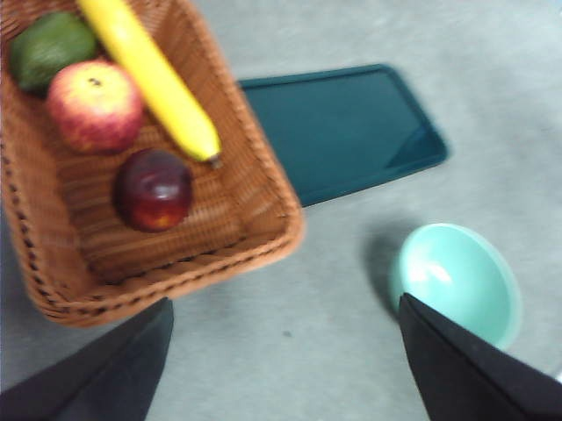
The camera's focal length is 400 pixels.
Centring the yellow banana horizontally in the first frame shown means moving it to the right.
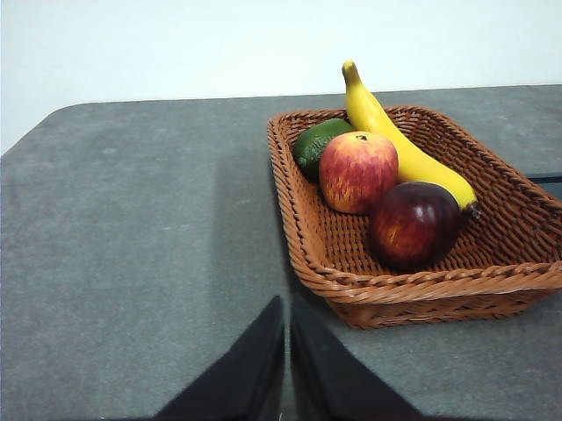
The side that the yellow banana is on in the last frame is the right.
